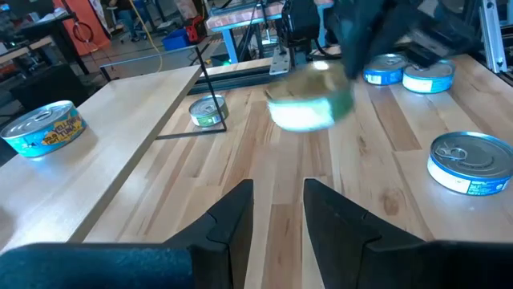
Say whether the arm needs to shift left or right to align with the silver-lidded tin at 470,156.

right

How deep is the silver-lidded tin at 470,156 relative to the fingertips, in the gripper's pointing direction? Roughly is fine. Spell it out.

nineteen centimetres

